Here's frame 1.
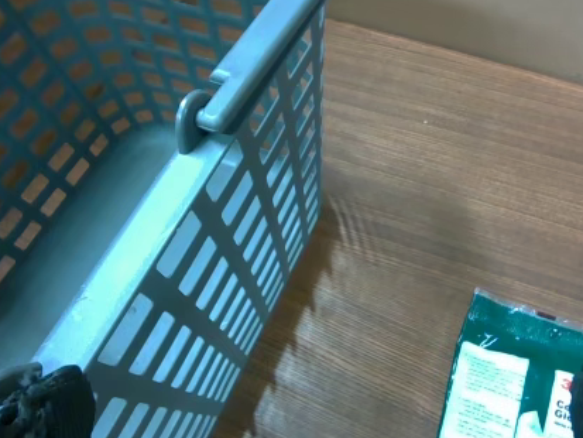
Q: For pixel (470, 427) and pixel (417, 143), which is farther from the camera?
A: Pixel (417, 143)
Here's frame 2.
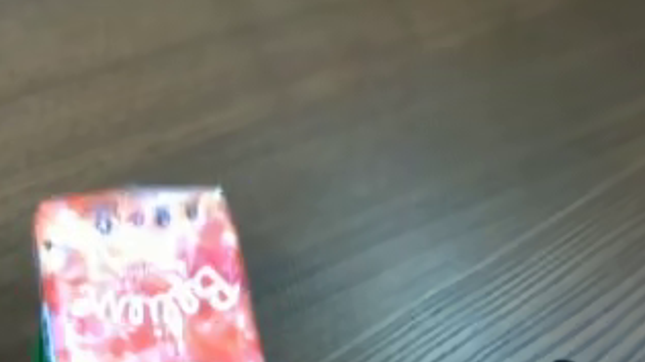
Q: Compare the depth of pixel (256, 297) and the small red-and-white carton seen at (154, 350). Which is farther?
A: Pixel (256, 297)
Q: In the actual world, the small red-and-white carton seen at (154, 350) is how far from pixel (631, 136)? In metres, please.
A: 0.382 meters
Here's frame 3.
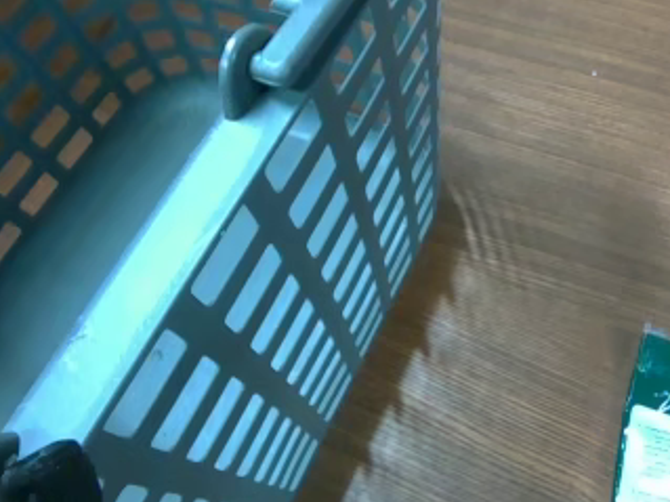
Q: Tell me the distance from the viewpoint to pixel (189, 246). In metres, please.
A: 0.149 meters
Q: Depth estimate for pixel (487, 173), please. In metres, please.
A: 0.448 meters
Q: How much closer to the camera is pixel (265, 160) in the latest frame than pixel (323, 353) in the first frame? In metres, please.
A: 0.223 meters
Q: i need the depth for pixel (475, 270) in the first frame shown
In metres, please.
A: 0.391 meters
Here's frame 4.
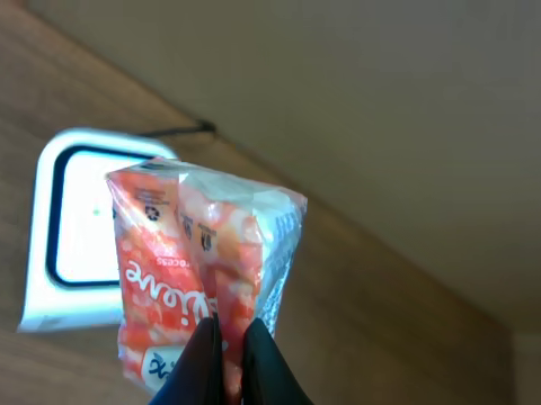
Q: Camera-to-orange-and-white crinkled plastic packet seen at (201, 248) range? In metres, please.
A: 0.095 meters
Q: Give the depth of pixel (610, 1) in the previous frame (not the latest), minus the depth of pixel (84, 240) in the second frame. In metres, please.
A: 0.316 meters
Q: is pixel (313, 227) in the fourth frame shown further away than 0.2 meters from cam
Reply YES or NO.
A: YES
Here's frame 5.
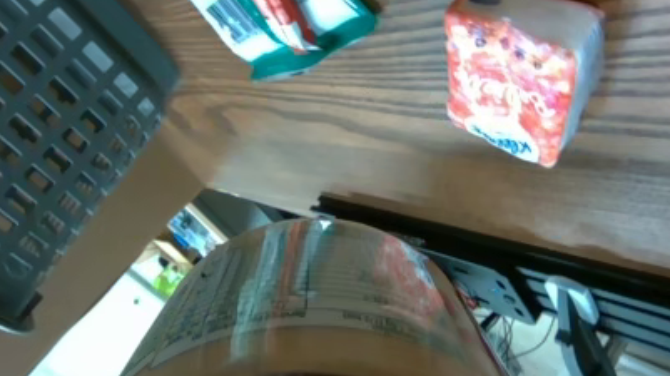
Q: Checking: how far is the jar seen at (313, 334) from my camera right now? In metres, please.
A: 0.070 meters
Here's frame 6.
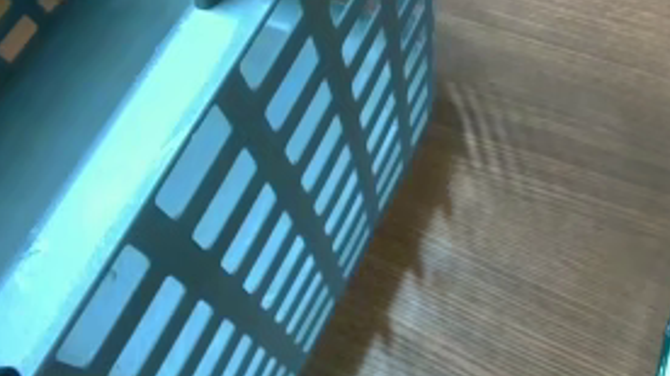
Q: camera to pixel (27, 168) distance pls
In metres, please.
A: 0.450 meters
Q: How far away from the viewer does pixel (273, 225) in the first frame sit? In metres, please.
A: 0.283 meters
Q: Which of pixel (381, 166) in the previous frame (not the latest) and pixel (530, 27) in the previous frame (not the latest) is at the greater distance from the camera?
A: Pixel (381, 166) in the previous frame (not the latest)
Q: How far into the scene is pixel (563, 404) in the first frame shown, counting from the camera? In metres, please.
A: 0.088 meters
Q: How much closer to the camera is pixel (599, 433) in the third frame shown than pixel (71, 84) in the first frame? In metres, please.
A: 0.060 meters
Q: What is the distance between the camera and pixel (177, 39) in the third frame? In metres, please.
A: 0.458 meters
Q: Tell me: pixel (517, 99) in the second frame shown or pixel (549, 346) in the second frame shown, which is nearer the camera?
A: Pixel (549, 346) in the second frame shown
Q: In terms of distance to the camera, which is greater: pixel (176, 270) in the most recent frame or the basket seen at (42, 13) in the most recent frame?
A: The basket seen at (42, 13) in the most recent frame
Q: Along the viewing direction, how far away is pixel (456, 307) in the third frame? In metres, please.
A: 0.412 meters
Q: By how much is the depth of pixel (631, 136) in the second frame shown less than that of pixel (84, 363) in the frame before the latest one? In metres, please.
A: 1.910 meters
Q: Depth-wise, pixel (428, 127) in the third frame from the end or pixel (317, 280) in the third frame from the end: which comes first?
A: Pixel (428, 127) in the third frame from the end
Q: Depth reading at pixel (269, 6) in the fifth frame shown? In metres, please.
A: 0.287 meters
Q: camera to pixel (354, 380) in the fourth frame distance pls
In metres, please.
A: 0.418 meters
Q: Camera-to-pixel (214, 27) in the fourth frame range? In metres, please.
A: 0.270 meters
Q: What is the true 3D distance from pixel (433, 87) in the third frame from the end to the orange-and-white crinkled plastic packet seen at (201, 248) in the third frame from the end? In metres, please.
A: 0.249 meters
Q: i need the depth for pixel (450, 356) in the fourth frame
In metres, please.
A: 0.553 meters
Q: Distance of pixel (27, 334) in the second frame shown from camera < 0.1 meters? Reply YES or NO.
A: NO
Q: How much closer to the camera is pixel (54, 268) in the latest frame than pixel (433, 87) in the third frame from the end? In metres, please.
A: 0.143 meters
